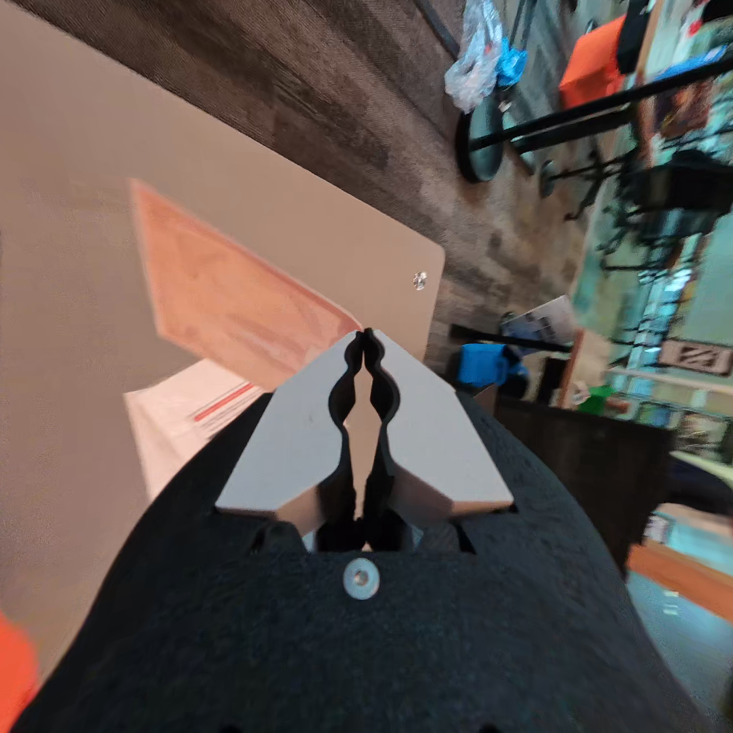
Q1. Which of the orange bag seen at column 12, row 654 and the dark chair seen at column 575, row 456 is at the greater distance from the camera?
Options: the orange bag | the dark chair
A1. the dark chair

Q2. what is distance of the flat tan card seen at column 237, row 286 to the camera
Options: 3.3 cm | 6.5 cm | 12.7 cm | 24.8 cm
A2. 12.7 cm

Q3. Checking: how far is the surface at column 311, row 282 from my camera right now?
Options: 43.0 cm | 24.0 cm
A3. 43.0 cm

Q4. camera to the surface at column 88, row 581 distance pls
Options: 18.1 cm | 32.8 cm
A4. 32.8 cm

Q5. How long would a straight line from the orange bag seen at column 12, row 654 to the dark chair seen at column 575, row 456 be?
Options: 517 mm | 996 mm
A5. 996 mm

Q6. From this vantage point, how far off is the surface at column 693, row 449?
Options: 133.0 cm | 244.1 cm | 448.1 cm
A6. 448.1 cm

